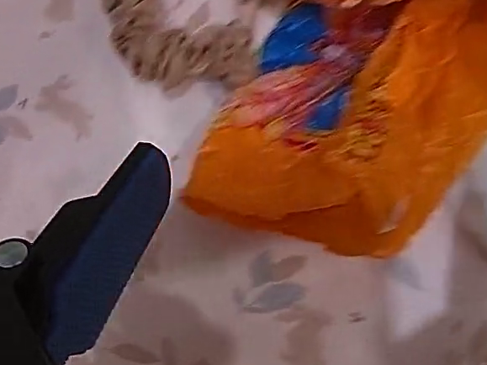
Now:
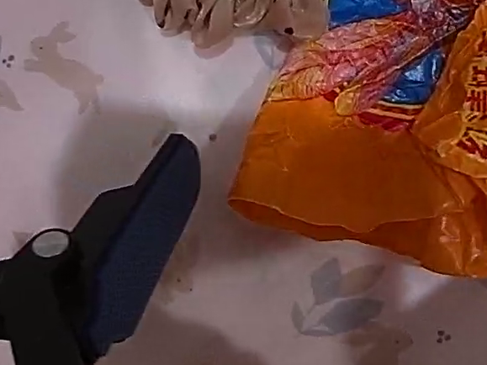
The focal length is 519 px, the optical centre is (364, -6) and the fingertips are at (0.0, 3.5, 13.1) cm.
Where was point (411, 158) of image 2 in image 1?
[313, 166]
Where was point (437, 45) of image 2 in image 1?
[344, 84]
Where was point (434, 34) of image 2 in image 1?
[342, 76]
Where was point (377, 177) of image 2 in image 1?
[290, 183]
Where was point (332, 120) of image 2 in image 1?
[262, 143]
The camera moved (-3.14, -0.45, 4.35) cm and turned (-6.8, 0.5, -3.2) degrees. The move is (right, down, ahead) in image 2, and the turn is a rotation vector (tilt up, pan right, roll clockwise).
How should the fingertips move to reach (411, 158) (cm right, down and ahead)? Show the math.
Same point in image 1: (313, 166)
Lens distortion: small
Without the rotation = (313, 166) rotated by (6.8, -0.5, 3.2) degrees = (303, 97)
Parallax in x = 303 - 411 = -108 px
Pixels from centre = 303 - 364 = -61 px
Depth = (focal length * move right - pixels from centre * move ahead) / parallax = (519 * (-3.14) - (-61) * 4.35) / (-108) = (-1629.66 - (-265.35)) / (-108) = -1364.31 / (-108) = 12.6 cm
Right of the camera = (x - centre x) * depth / focal length = (411 - 364) * 12.6 / 519 = 1.1 cm
Down from the camera = (y - centre y) * depth / focal length = (158 - (-6)) * 12.6 / 519 = 4.0 cm
From the fingertips = (right, down, depth) - fingertips = (1.1, 4.0, 12.6) - (0.0, 3.5, 13.1) = (1.1, 0.5, -0.5) cm
Would closing now pinch that exact spot? yes
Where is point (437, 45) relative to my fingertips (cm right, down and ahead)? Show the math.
Same point in image 1: (344, 84)
Lens distortion: small
Without the rotation = (344, 84) rotated by (6.8, -0.5, 3.2) degrees = (337, 20)
Parallax in x = 337 - 437 = -100 px
Pixels from centre = 337 - 364 = -27 px
Depth = (focal length * move right - pixels from centre * move ahead) / parallax = (519 * (-3.14) - (-27) * 4.35) / (-100) = (-1629.66 - (-117.45)) / (-100) = -1512.21 / (-100) = 15.1 cm
Right of the camera = (x - centre x) * depth / focal length = (437 - 364) * 15.1 / 519 = 2.1 cm
Down from the camera = (y - centre y) * depth / focal length = (45 - (-6)) * 15.1 / 519 = 1.5 cm
From the fingertips = (right, down, depth) - fingertips = (2.1, 1.5, 15.1) - (0.0, 3.5, 13.1) = (2.1, -2.0, 2.0) cm
Would closing now pinch that exact spot? no
